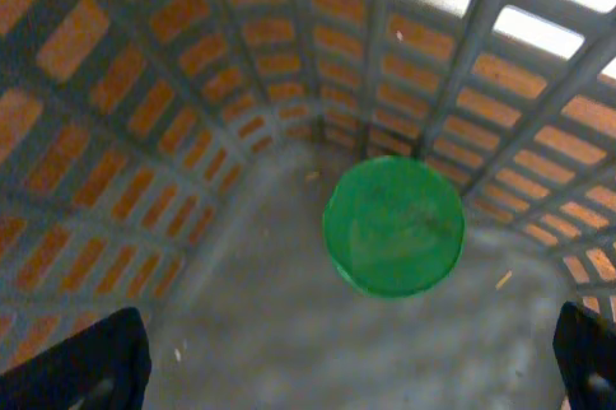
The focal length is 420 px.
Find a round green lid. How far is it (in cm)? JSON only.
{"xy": [385, 182], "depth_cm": 21.4}
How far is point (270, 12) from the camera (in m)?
0.169
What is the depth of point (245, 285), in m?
0.265
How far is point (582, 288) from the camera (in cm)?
23.7
